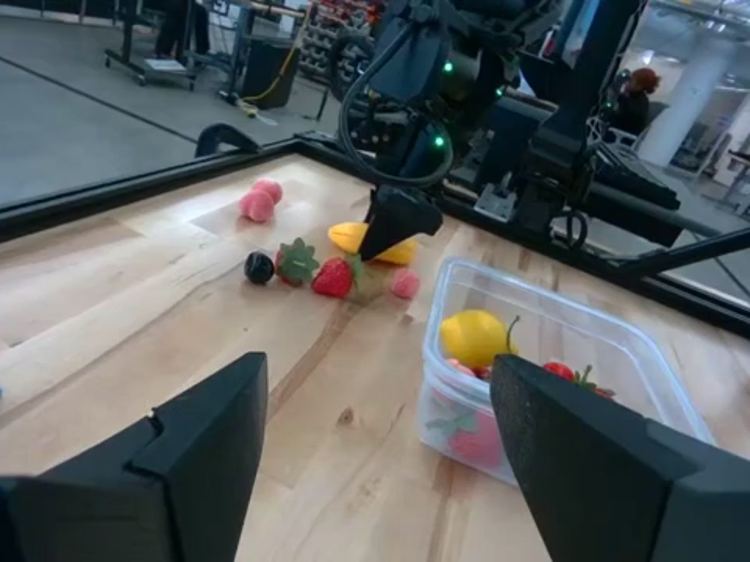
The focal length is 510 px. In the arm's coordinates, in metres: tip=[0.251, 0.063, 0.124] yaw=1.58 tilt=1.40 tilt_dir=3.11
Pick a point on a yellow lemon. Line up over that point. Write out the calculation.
Yellow lemon: pixel (472, 330)
Going straight down, the gripper lands: below the picture
Offset right in the picture ≈ 0.130 m
Offset up in the picture ≈ 0.234 m
Picture right, in the arm's axes = (cos(yaw), sin(yaw)) = (cos(1.58), sin(1.58)) = (-0.009, 1.000)
Picture up, in the arm's axes = (-sin(yaw), cos(yaw)) = (-1.000, -0.009)
Move = offset right × picture right + offset up × picture up = 0.130 × (-0.009, 1.000) + 0.234 × (-1.000, -0.009) = (-0.235, 0.128) m
New position = tip + move = (0.251, 0.063) + (-0.235, 0.128) = (0.016, 0.191) m
Length of the move = √((-0.235)² + 0.128²) = 0.268 m
Already lined up (within 0.02 m)? 0.268 ≥ 0.02, so no
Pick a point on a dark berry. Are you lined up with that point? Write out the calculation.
Dark berry: pixel (260, 270)
Going straight down, the gripper lands: below the picture
Offset right in the picture ≈ -0.037 m
Offset up in the picture ≈ 0.297 m
Picture right, in the arm's axes = (cos(yaw), sin(yaw)) = (cos(1.58), sin(1.58)) = (-0.009, 1.000)
Picture up, in the arm's axes = (-sin(yaw), cos(yaw)) = (-1.000, -0.009)
Move = offset right × picture right + offset up × picture up = -0.037 × (-0.009, 1.000) + 0.297 × (-1.000, -0.009) = (-0.297, -0.040) m
New position = tip + move = (0.251, 0.063) + (-0.297, -0.040) = (-0.046, 0.023) m
Length of the move = √((-0.297)² + (-0.040)²) = 0.300 m
Lined up (within 0.02 m)? 0.300 ≥ 0.02, so no
